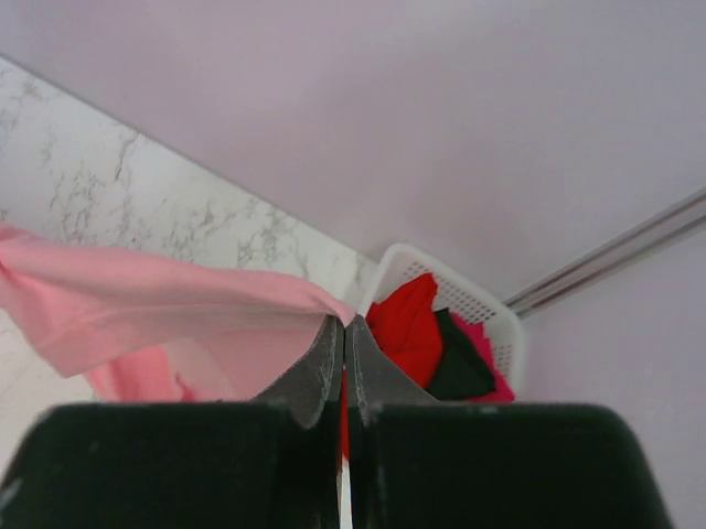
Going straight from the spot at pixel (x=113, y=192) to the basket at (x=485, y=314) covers 61 centimeters.
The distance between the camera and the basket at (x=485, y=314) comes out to 70 centimeters.
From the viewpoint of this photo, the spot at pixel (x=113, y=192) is 64 centimeters away.
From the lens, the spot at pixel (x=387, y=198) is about 64 centimeters away.
